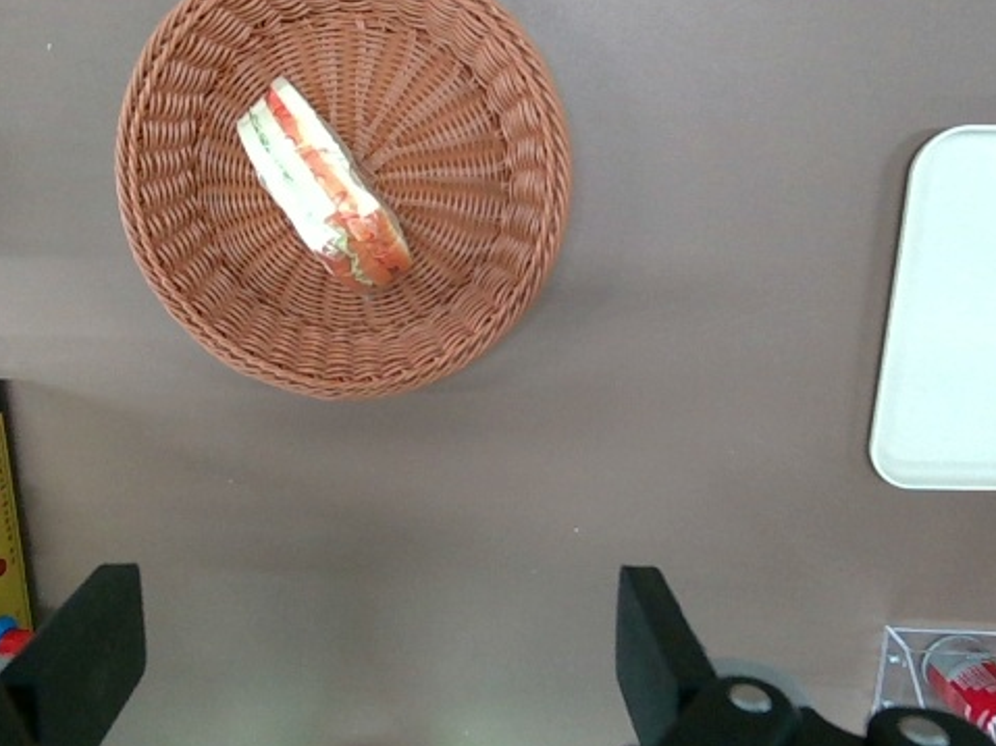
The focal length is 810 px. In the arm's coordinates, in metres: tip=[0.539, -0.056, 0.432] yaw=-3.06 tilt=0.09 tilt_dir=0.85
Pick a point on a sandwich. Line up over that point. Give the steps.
Sandwich: at (321, 181)
Spot straight below the gripper: (462, 260)
Offset right in the image: about -0.079 m
Offset up in the image: about 0.062 m
Image right, in the arm's axes = (cos(yaw), sin(yaw)) = (cos(-3.06), sin(-3.06)) = (-0.997, -0.082)
Image up, in the arm's axes = (-sin(yaw), cos(yaw)) = (0.082, -0.997)
Move = offset right * image right + offset up * image up = -0.079 * (-0.997, -0.082) + 0.062 * (0.082, -0.997) = (0.084, -0.055) m
New position = tip + move = (0.539, -0.056) + (0.084, -0.055) = (0.623, -0.111) m
Length of the move = sqrt(0.084^2 + (-0.055)^2) = 0.100 m
Already lined up (within 0.02 m)? 0.100 >= 0.02, so no
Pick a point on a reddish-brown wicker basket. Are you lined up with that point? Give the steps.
Reddish-brown wicker basket: at (475, 279)
Spot straight below the gripper: (462, 260)
Offset right in the image: about 0.009 m
Offset up in the image: about -0.012 m
Image right, in the arm's axes = (cos(yaw), sin(yaw)) = (cos(-3.06), sin(-3.06)) = (-0.997, -0.082)
Image up, in the arm's axes = (-sin(yaw), cos(yaw)) = (0.082, -0.997)
Move = offset right * image right + offset up * image up = 0.009 * (-0.997, -0.082) + (-0.012) * (0.082, -0.997) = (-0.010, 0.011) m
New position = tip + move = (0.539, -0.056) + (-0.010, 0.011) = (0.529, -0.045) m
Length of the move = sqrt((-0.010)^2 + 0.011^2) = 0.015 m
Lined up (within 0.02 m)? 0.015 < 0.02, so yes
